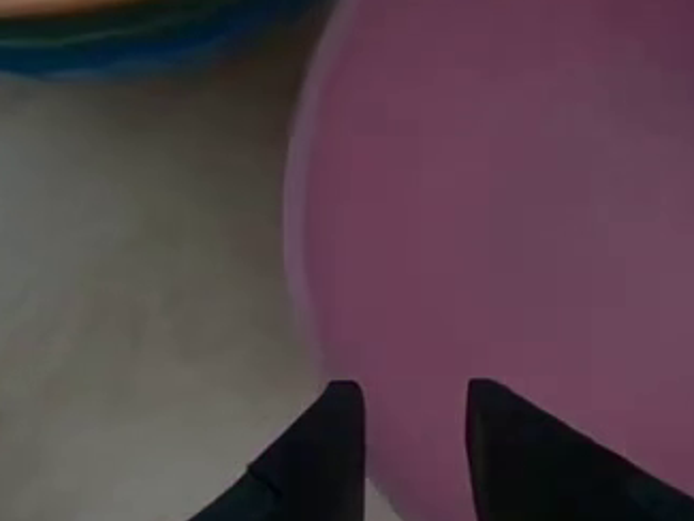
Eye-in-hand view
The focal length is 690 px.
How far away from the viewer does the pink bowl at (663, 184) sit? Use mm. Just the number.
171

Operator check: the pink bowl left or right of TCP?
right

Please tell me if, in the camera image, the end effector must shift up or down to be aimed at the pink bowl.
up

